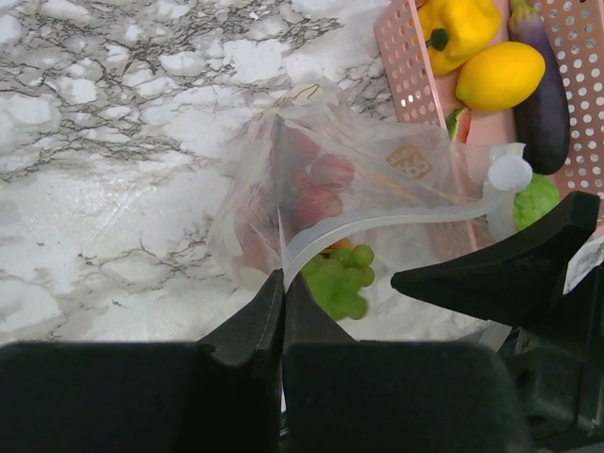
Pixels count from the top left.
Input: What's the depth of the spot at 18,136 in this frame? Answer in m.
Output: The depth is 0.31 m.
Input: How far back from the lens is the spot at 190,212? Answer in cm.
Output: The spot at 190,212 sits about 36 cm away.
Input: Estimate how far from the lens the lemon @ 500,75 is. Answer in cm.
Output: Its depth is about 37 cm.
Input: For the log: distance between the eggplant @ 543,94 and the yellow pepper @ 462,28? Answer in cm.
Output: About 14 cm.
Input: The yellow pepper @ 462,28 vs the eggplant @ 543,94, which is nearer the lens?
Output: The closer one is the yellow pepper.
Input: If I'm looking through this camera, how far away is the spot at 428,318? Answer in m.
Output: It's about 0.44 m away.
